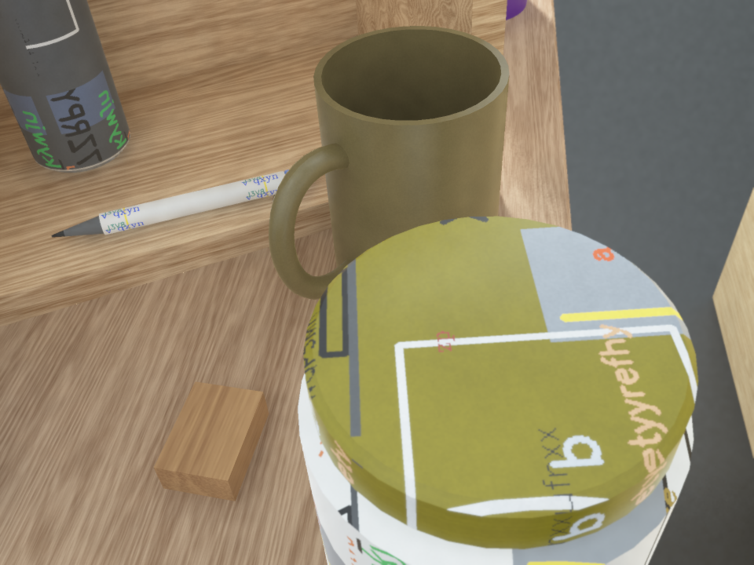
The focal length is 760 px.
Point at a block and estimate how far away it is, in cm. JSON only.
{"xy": [213, 441], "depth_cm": 28.4}
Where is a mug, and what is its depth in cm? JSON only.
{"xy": [395, 155], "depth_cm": 27.3}
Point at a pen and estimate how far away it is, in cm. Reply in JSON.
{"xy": [177, 206], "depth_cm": 36.8}
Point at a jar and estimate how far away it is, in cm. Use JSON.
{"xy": [495, 401], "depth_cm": 13.7}
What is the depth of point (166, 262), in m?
0.365
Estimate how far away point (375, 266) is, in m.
0.164
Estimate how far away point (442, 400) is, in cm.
13.8
